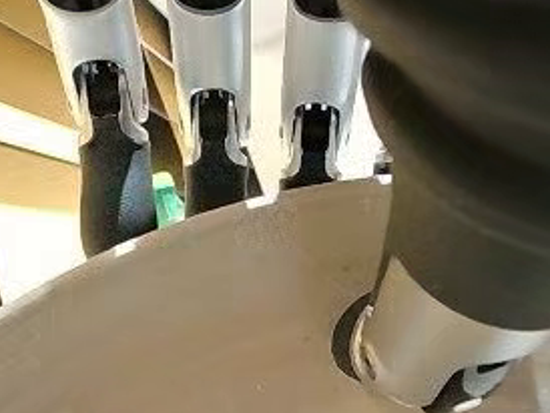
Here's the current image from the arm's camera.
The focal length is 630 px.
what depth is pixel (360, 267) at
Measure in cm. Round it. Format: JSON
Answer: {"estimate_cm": 12}
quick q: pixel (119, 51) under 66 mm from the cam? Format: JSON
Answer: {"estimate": false}
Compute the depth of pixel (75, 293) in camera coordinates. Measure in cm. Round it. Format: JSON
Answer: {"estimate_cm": 10}
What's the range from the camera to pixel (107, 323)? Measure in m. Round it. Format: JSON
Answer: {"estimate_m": 0.11}
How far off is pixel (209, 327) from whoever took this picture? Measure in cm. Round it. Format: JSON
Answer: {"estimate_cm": 12}
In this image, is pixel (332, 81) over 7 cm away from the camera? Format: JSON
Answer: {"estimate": true}
